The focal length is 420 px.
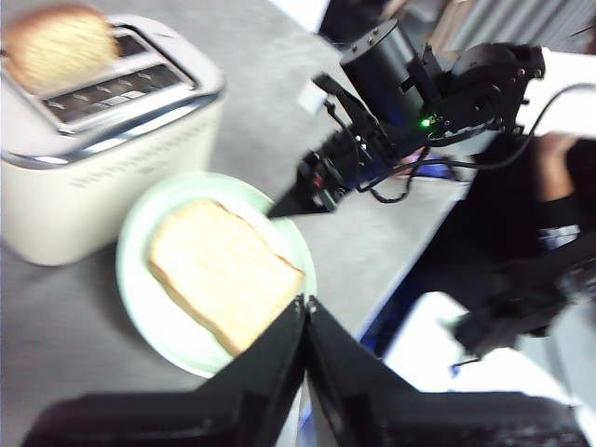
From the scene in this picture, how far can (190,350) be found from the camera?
41.5 cm

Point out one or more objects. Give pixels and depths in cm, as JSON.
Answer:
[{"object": "plate", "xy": [148, 224], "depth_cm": 44.1}]

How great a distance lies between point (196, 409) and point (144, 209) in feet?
1.36

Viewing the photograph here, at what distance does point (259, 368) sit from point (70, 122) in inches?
13.93

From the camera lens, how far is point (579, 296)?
44.5 centimetres

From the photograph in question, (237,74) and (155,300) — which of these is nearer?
(155,300)

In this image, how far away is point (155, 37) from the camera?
18.64 inches

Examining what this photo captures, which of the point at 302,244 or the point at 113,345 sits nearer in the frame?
the point at 113,345

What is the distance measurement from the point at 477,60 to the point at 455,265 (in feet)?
2.62

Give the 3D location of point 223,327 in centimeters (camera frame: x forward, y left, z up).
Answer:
(42.1, 8.1, -10.3)

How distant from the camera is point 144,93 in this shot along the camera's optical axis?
41.5 cm

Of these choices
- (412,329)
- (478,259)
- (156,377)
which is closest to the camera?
(156,377)

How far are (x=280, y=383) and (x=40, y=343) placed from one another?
432mm

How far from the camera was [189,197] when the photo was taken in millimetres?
475

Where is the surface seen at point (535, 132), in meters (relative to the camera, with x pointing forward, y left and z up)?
(0.374, -0.202, 0.080)

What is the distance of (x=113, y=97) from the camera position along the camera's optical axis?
1.303ft

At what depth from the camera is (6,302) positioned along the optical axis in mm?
429

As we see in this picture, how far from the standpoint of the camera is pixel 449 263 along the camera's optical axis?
1.07m
